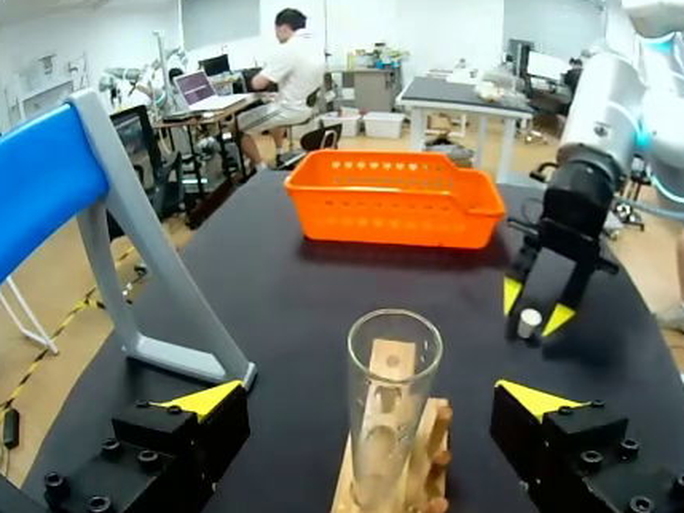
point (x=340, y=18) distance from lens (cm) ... 416
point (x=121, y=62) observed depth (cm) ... 371
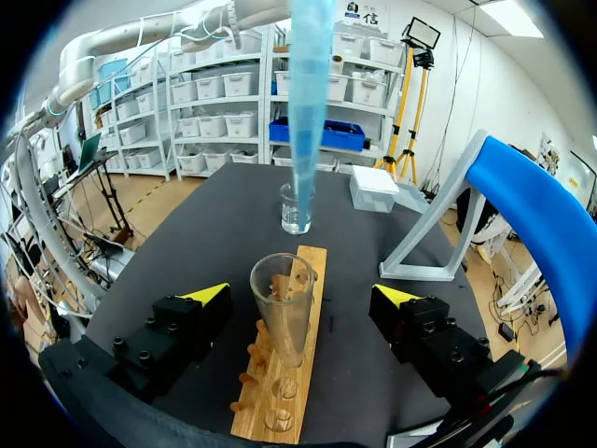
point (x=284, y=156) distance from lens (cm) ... 200
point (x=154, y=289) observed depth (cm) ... 24
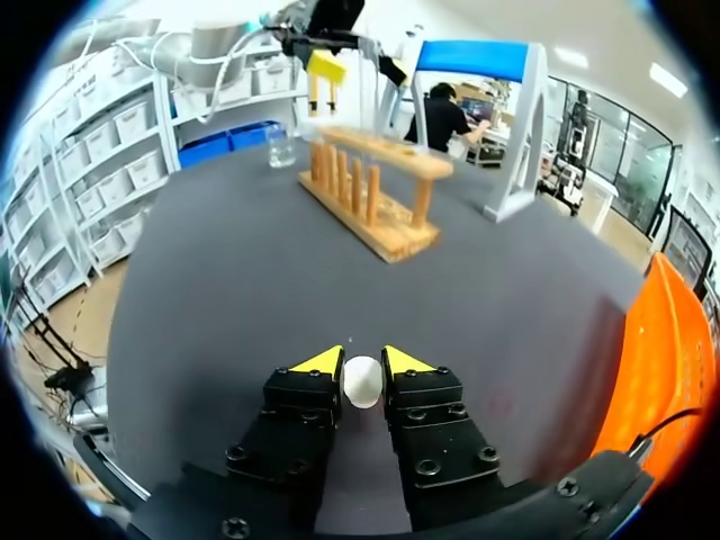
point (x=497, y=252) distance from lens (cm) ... 23
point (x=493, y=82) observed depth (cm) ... 298
